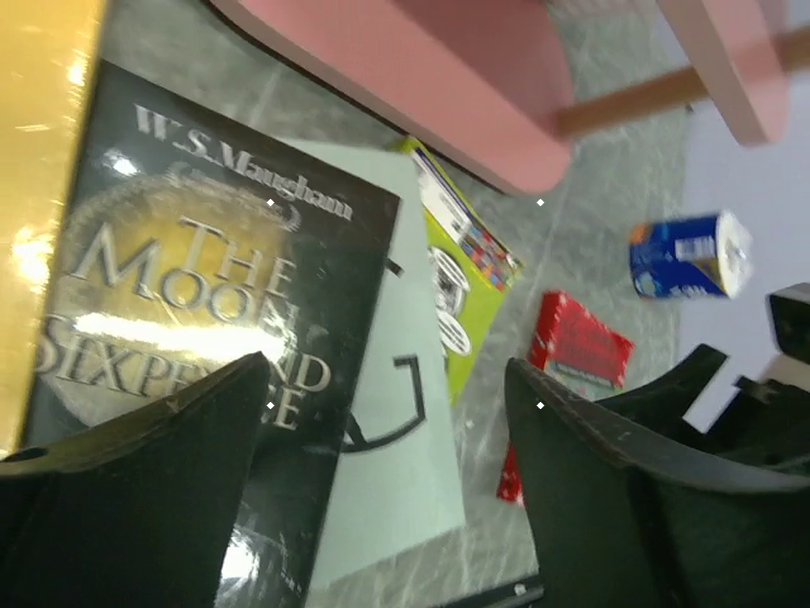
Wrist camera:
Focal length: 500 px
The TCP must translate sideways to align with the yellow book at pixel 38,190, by 12 centimetres to the left.
